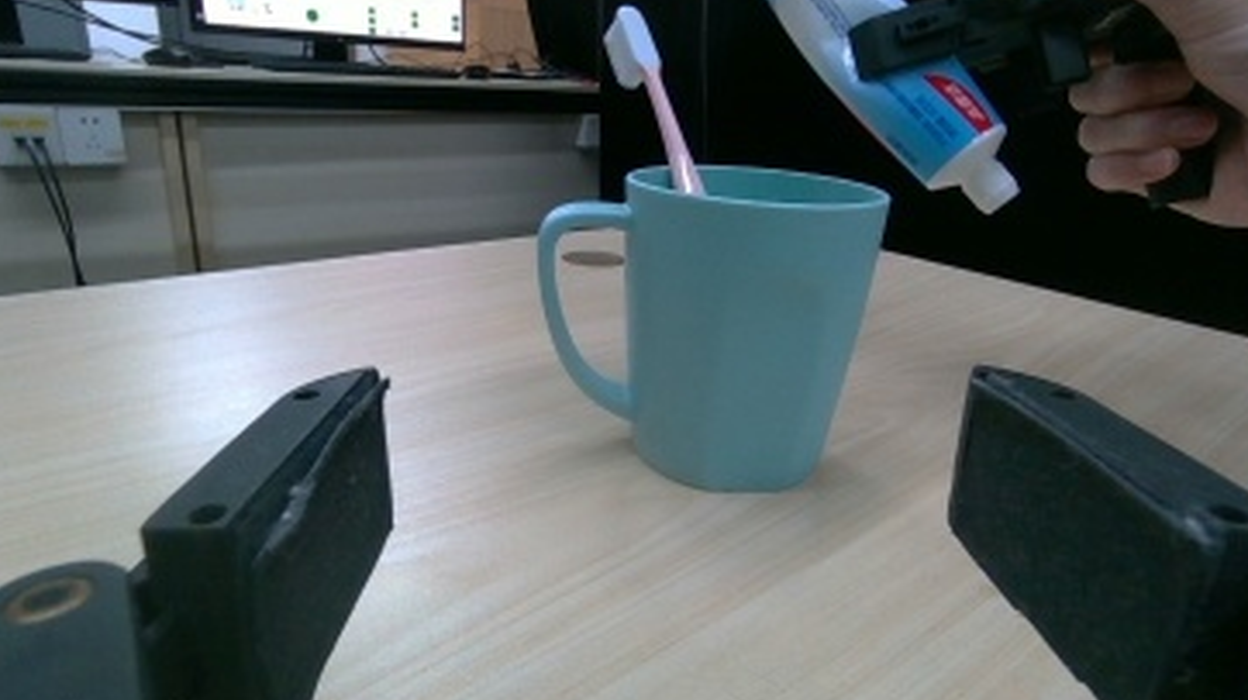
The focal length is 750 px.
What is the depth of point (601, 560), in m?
0.220
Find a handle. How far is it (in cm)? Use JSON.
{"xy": [587, 215], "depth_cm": 24.6}
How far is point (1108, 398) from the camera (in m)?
0.360
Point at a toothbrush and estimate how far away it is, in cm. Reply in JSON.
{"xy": [629, 39], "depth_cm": 28.4}
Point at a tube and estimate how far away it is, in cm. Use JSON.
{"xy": [922, 112], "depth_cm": 30.8}
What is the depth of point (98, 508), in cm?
22.9
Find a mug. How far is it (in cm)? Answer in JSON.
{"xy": [749, 253], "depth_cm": 22.0}
